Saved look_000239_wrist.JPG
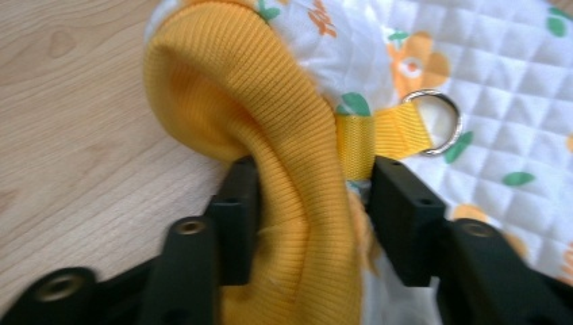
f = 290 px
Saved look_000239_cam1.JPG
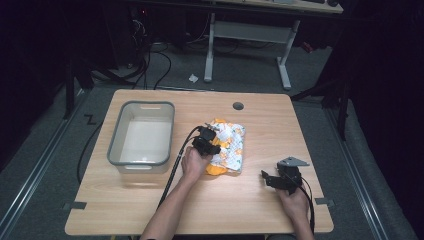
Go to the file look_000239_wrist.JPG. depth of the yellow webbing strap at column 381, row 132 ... 102 millimeters
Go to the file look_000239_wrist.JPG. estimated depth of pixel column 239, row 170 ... 84 millimeters
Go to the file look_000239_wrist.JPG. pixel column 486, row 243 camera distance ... 60 millimeters
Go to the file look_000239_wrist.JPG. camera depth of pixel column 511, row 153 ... 100 millimeters
